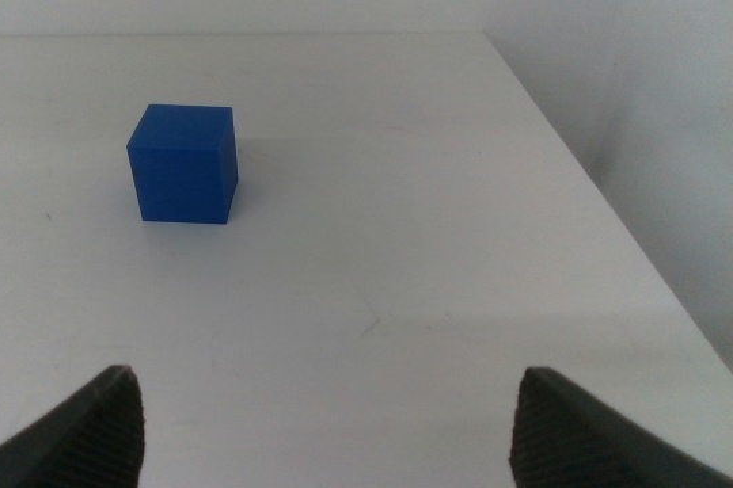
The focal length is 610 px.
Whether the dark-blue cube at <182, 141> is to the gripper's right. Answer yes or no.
No.
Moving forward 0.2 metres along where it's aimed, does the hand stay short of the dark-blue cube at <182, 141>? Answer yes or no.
Yes.
